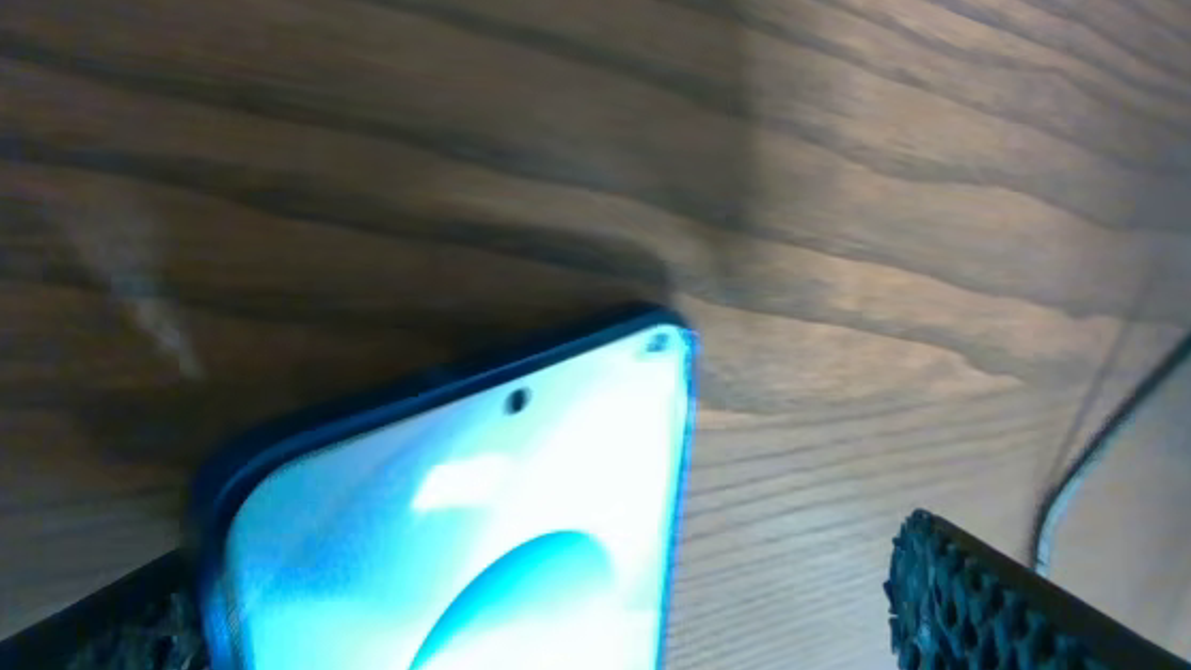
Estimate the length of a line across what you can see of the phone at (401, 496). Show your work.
Physical size ≈ 7.2 cm
Endpoints: (193, 496), (679, 496)
Size in pixels = 679 − 193 = 486 px
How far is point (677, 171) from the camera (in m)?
0.112
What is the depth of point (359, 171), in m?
0.087
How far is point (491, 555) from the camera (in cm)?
9.4
